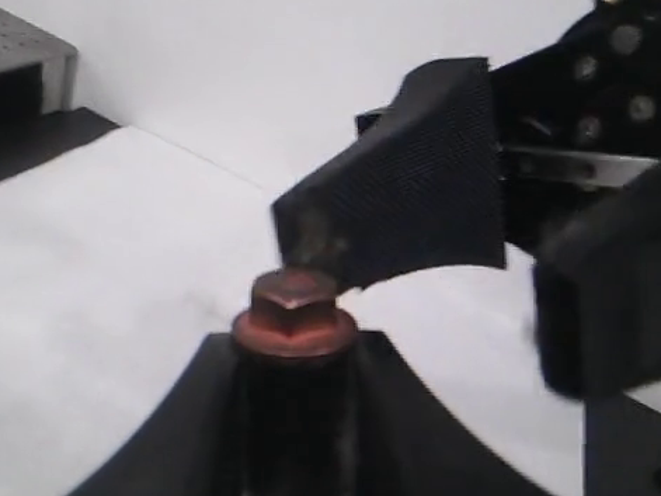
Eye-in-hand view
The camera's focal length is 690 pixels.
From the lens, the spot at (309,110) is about 71.2 cm away.
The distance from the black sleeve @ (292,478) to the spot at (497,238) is 6.7 cm.
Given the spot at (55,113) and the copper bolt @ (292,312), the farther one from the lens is the spot at (55,113).
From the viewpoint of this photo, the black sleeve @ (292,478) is 10.6 cm away.
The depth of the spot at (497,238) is 14.6 cm.
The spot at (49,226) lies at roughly 63.3 cm from the camera.
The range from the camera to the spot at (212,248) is 69.1 cm.
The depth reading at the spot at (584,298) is 11.6 cm.
